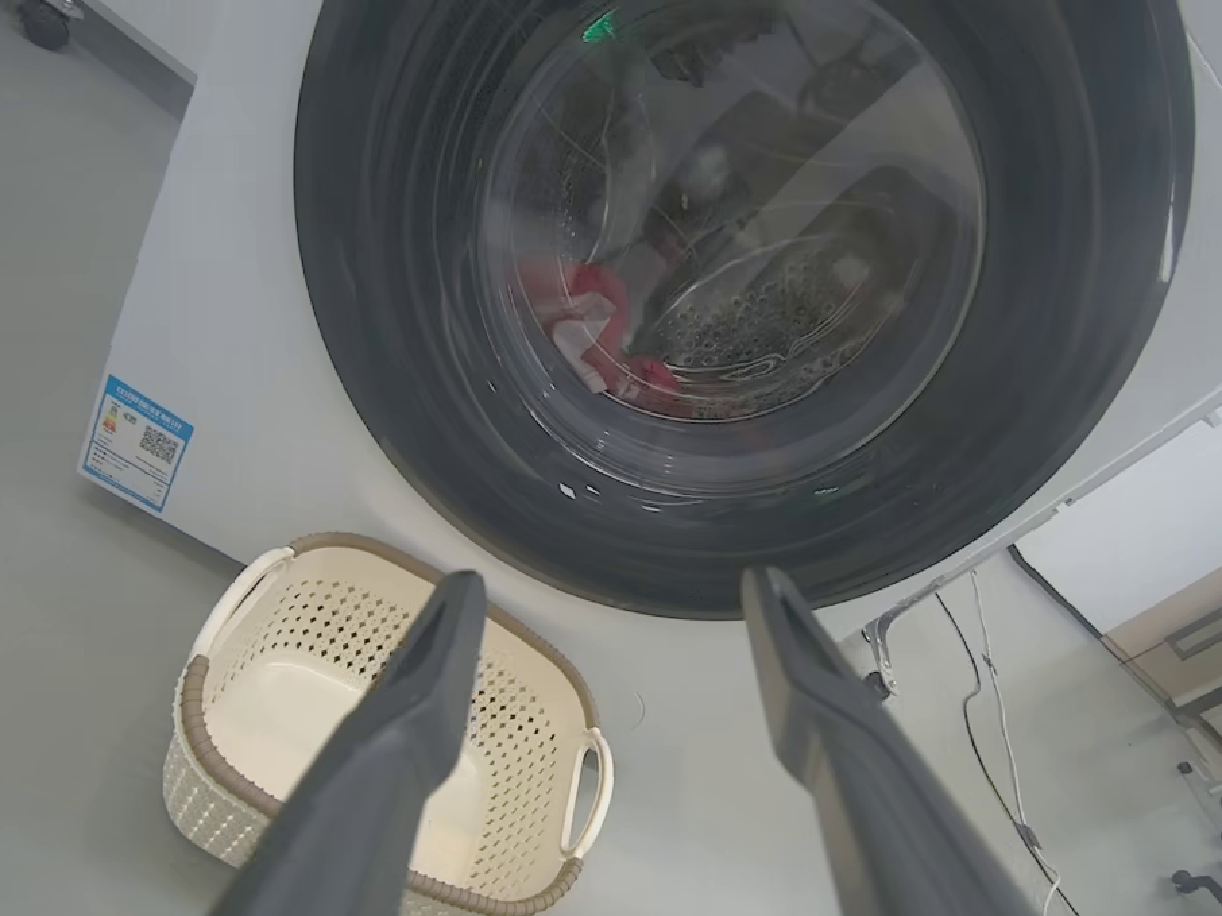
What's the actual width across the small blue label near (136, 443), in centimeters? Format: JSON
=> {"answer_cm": 6.6}
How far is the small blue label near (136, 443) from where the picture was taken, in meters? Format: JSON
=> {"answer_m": 0.457}
